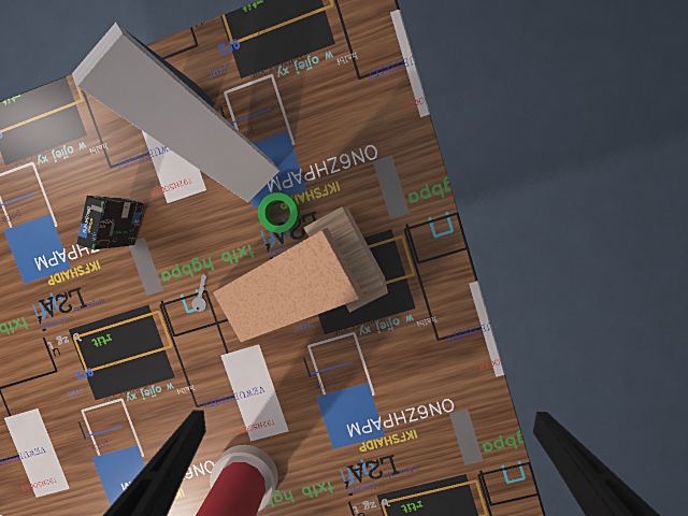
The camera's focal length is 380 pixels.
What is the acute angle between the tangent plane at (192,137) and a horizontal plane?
About 55°

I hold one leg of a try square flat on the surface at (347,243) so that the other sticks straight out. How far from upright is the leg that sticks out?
About 0°

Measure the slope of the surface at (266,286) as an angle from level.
About 33°

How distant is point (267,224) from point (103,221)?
About 18 centimetres

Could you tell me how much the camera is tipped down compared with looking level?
About 83°

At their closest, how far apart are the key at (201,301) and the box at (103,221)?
About 10 centimetres

